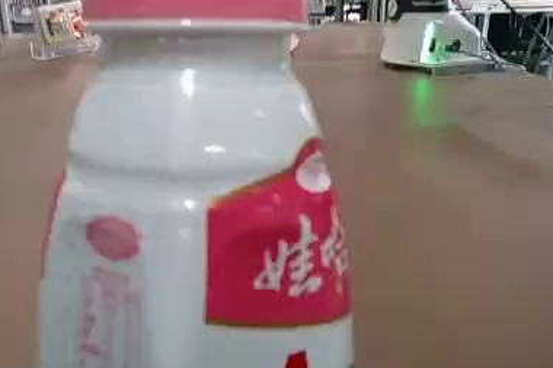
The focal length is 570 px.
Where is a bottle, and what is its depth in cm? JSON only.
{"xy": [198, 239], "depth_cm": 8.4}
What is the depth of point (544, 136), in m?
0.740
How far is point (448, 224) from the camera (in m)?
0.513
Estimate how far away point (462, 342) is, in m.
0.360
